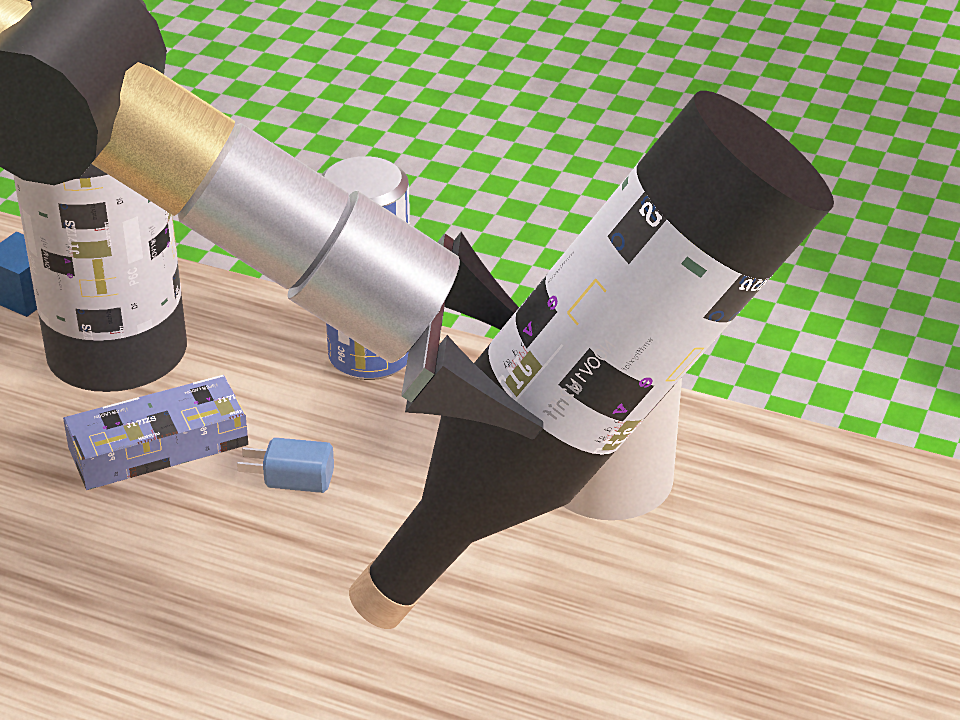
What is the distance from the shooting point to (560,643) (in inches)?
40.08

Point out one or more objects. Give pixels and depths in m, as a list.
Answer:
- bottle (608, 334): 0.829 m
- plug (292, 464): 1.097 m

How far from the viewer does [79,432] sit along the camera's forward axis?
1.113 meters

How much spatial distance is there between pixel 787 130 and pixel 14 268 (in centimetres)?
193.5

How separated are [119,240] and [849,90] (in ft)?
7.015

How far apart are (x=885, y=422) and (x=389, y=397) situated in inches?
54.25

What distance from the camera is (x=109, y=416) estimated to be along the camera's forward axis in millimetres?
1125

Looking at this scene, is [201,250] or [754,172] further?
[201,250]

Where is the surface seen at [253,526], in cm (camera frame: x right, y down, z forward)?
(-12.8, 9.4, 108.8)

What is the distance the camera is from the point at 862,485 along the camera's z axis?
1115mm

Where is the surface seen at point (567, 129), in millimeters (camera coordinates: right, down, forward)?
(135, -355, 2977)

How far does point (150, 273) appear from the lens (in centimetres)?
114.4

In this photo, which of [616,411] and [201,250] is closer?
[616,411]

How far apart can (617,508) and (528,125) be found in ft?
6.402

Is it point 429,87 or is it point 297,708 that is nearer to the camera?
point 297,708

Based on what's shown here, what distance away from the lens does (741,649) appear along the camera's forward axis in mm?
1015

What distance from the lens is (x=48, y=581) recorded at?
3.458 ft

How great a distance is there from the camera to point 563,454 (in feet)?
2.818
